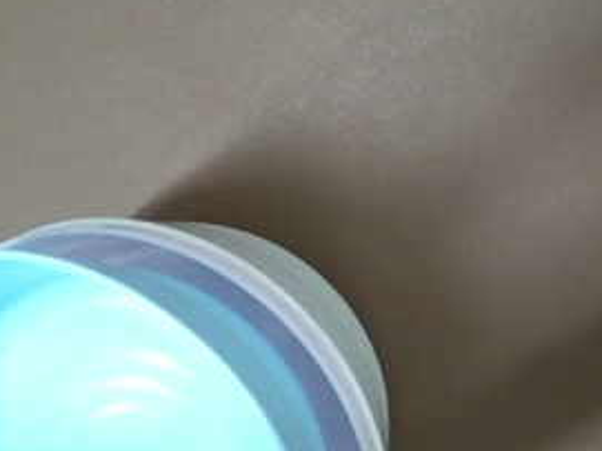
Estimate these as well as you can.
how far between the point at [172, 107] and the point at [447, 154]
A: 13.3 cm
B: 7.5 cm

B: 7.5 cm

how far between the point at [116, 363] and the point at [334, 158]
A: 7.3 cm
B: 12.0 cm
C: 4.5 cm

A: 7.3 cm

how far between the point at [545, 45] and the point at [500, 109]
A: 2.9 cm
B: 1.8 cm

B: 1.8 cm

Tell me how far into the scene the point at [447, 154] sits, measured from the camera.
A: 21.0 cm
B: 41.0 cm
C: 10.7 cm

A: 21.0 cm

